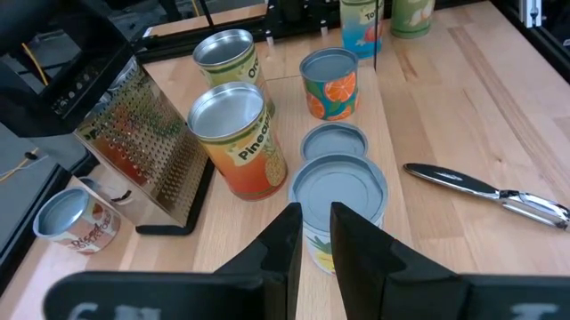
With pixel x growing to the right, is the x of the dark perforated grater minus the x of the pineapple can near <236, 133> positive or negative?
Negative
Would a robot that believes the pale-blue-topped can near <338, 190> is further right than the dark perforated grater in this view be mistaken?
No
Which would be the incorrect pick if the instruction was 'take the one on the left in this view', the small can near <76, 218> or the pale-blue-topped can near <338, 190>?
The pale-blue-topped can
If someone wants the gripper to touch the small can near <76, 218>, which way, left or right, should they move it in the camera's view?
Left
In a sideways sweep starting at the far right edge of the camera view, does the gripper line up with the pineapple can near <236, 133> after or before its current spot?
After
